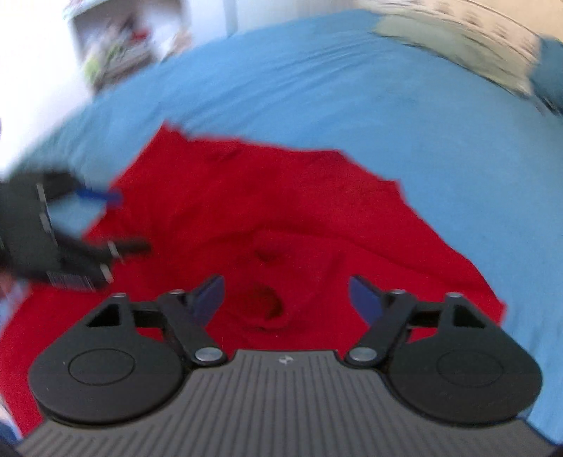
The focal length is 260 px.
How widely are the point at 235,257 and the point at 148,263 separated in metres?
0.092

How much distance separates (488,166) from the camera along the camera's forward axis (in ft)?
1.134

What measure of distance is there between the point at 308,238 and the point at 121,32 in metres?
1.295

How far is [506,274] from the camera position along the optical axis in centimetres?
22.6

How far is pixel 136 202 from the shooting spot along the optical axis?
0.280 metres

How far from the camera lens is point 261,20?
34.41 inches

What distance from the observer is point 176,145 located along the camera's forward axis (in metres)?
0.342

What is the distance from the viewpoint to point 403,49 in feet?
2.385

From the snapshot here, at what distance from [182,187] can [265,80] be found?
0.327 m

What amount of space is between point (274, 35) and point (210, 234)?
754mm

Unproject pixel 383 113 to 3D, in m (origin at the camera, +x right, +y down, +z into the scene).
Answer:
(0.174, -0.199, 0.419)

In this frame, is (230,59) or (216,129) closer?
(216,129)

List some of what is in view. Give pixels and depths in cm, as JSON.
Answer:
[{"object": "cloth", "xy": [267, 306], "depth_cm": 21.0}]

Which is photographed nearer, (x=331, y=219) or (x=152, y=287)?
(x=152, y=287)

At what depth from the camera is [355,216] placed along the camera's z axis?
0.268 meters

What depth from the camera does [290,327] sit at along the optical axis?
20.1 centimetres

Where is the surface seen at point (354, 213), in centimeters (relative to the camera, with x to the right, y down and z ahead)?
(7.2, -1.0, 27.1)

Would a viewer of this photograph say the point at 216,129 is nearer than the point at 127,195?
No
